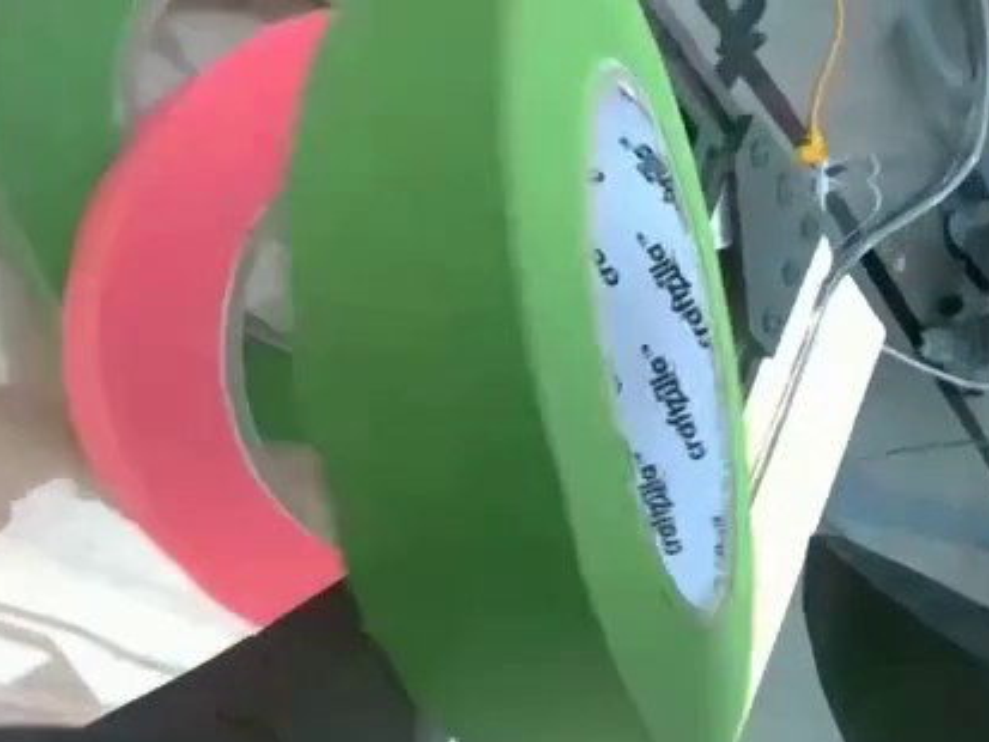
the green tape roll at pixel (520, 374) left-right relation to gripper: left
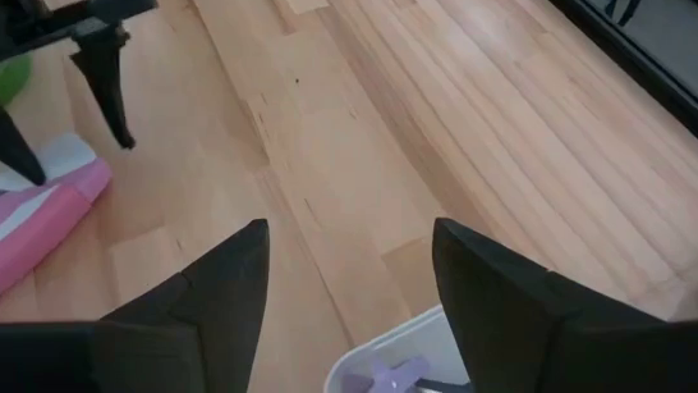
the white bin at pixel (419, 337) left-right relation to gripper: right
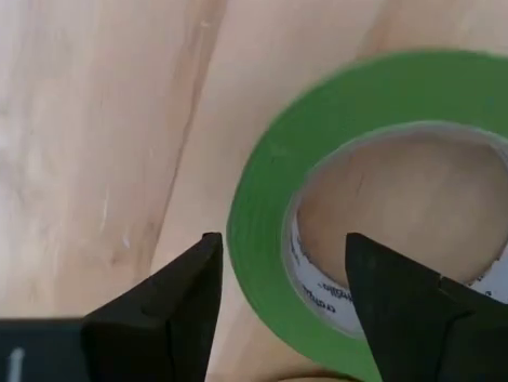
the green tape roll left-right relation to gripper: right
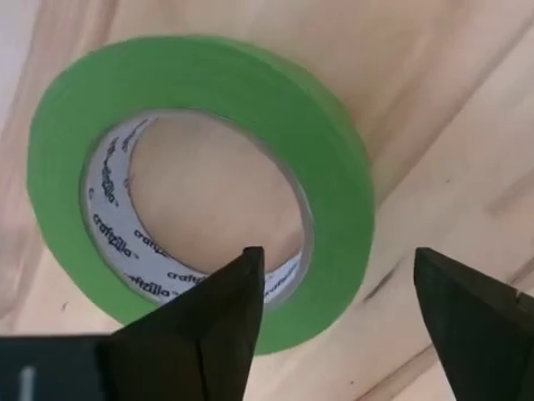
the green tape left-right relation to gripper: left
